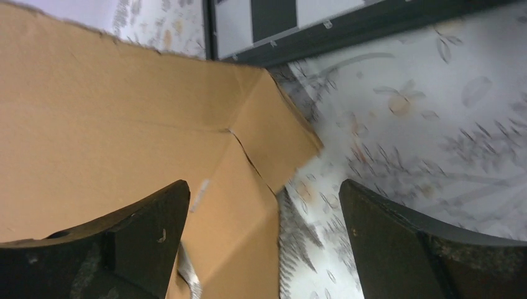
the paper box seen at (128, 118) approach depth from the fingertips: 3.7 centimeters.
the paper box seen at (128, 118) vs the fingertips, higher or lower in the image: Higher.
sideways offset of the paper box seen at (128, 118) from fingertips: Left by 8.2 centimeters.
